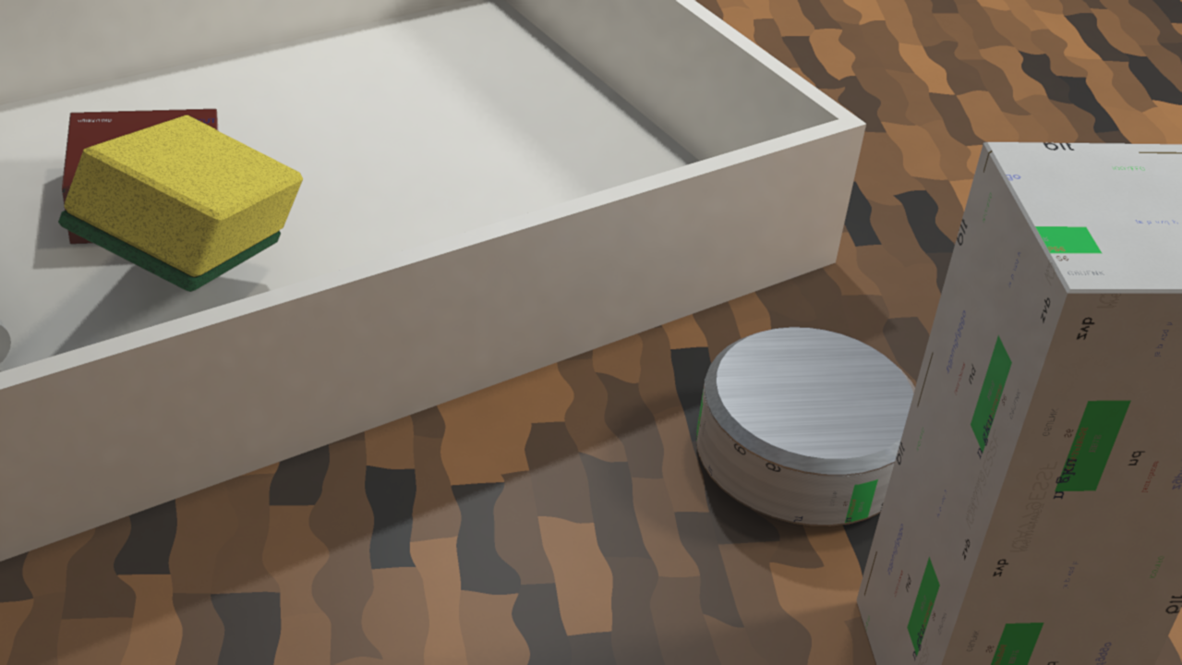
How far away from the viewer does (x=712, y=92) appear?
0.766m

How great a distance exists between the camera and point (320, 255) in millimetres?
704

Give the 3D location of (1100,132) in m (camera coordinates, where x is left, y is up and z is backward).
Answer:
(-0.274, 0.108, -0.854)

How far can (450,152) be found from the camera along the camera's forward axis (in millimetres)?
779

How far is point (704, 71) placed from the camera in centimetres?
76.7

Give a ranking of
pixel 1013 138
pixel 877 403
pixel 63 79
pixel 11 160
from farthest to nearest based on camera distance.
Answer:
pixel 1013 138
pixel 63 79
pixel 11 160
pixel 877 403

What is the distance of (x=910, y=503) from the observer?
0.515 meters

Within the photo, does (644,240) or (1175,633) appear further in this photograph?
(644,240)

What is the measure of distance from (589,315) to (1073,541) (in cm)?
25.4

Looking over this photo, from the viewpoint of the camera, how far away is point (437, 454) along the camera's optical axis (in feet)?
2.018

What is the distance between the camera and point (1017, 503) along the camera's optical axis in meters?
0.445

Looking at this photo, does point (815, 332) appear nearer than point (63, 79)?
Yes

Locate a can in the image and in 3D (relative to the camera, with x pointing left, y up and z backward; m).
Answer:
[803, 425], at (-0.080, -0.035, -0.593)

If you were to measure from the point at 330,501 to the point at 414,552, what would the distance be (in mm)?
41

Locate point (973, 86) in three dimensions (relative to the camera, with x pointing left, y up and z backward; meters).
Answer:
(-0.213, 0.137, -0.882)

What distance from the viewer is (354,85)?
821 mm

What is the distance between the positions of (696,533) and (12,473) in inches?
9.59

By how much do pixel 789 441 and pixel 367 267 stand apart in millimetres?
168
